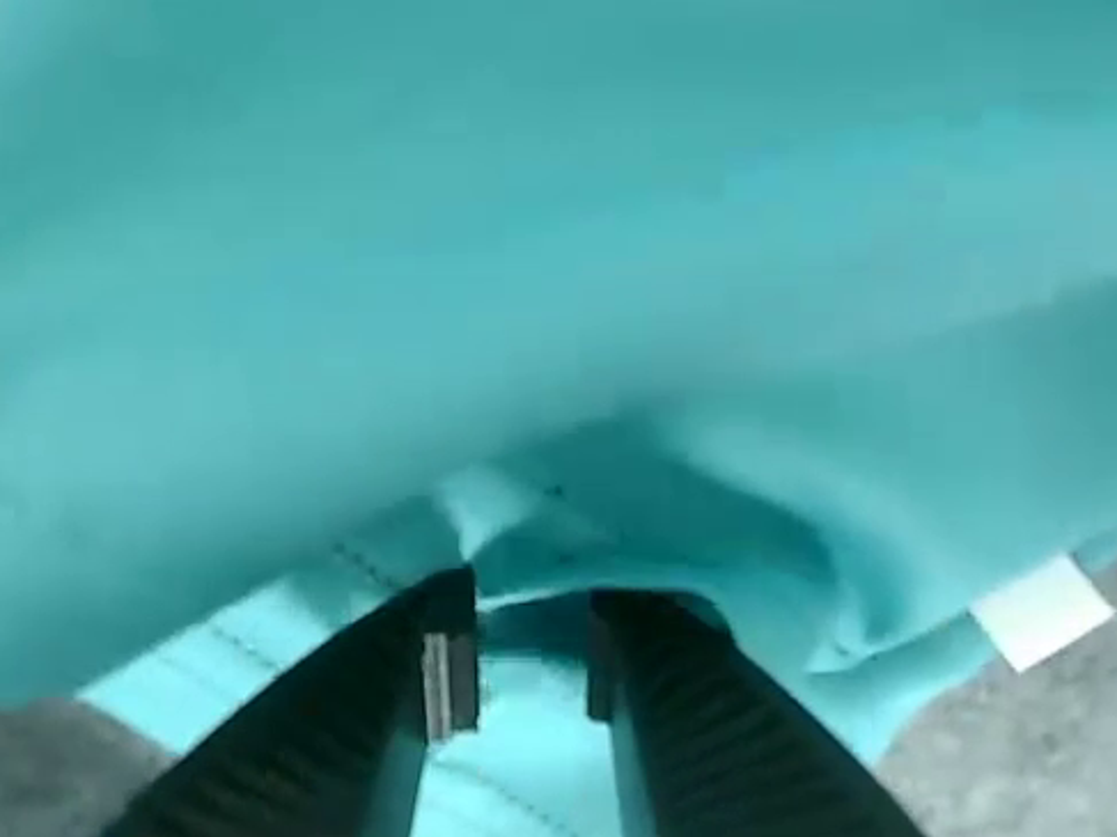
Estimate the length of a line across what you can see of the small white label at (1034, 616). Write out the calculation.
Physical size ≈ 1.4 cm
Endpoints: (993, 641), (1091, 582)
Size in the image = sqrt((1091 - 993)^2 + (641 - 582)^2) = 114 px
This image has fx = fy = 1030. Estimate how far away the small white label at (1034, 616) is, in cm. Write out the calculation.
Depth = focal length * physical size / size in the image = 1030 * 1.4 / 114 = 12.6 cm
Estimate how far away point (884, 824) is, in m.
0.085
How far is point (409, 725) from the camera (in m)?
0.109
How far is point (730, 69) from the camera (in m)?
0.112
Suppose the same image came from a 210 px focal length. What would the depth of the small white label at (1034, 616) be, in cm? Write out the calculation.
Depth = focal length * physical size / size in the image = 210 * 1.4 / 114 = 2.6 cm
